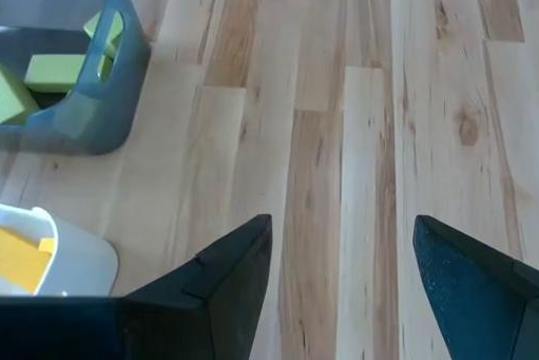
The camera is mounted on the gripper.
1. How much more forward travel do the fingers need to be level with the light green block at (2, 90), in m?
0.167 meters.
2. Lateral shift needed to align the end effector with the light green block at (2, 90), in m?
Estimate: 0.252 meters to the left.
